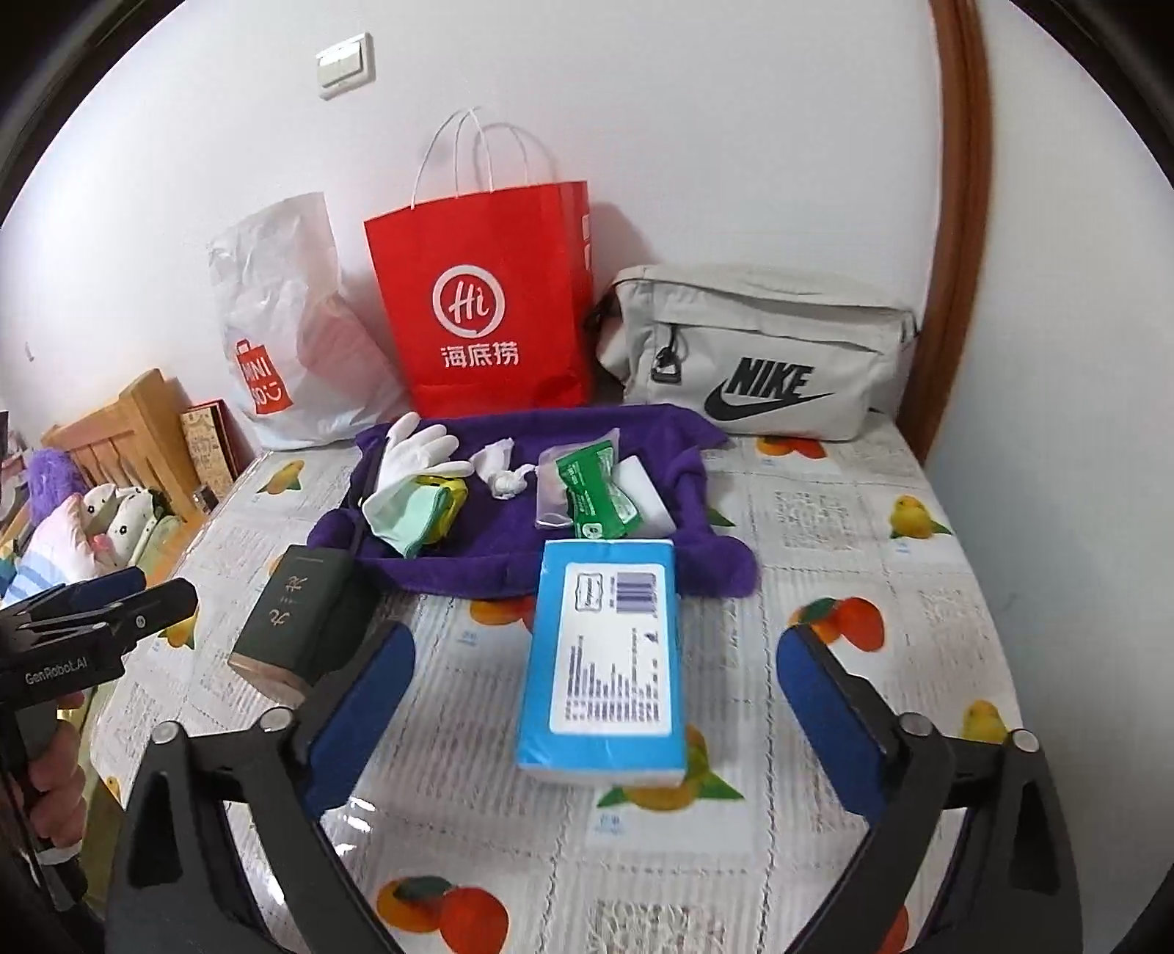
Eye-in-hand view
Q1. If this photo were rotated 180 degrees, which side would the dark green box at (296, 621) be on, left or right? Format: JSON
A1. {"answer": "right"}

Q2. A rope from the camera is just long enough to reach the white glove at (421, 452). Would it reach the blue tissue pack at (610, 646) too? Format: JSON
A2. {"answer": "yes"}

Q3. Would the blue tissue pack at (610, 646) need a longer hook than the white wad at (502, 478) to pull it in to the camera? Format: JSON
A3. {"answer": "no"}

